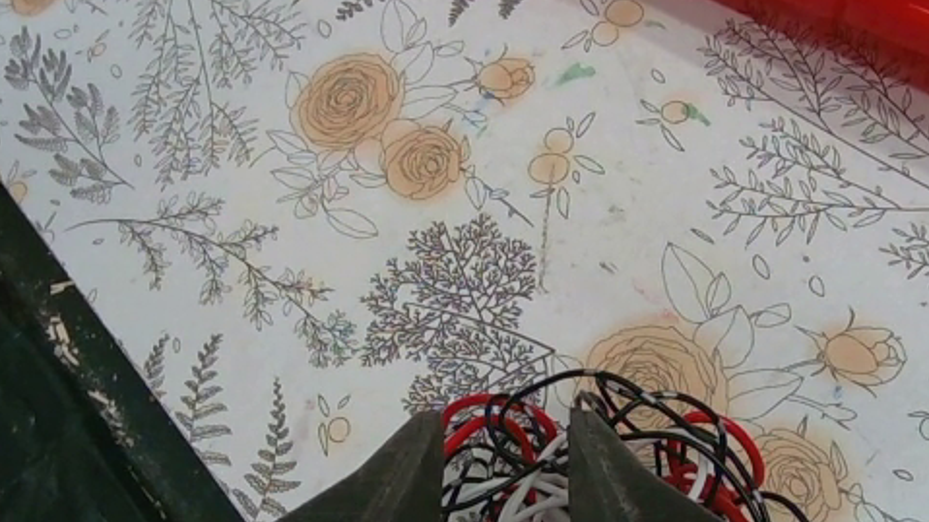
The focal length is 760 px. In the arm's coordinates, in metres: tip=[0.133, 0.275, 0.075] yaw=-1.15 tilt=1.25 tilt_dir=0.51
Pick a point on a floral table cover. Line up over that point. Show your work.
Floral table cover: pixel (375, 138)
Spot straight below the gripper: (544, 467)
Gap right in the picture ≈ -0.061 m
Gap up in the picture ≈ 0.117 m
Picture right, in the arm's axes = (cos(yaw), sin(yaw)) = (cos(-1.15), sin(-1.15)) = (0.408, -0.913)
Picture up, in the arm's axes = (-sin(yaw), cos(yaw)) = (0.913, 0.408)
Move = gap right * picture right + gap up * picture up = -0.061 * (0.408, -0.913) + 0.117 * (0.913, 0.408) = (0.082, 0.103) m
Goal = tip + move = (0.133, 0.275) + (0.082, 0.103) = (0.215, 0.378) m
Length of the move = sqrt(0.082^2 + 0.103^2) = 0.132 m
Already lined up (within 0.02 m)? 0.132 >= 0.02, so no
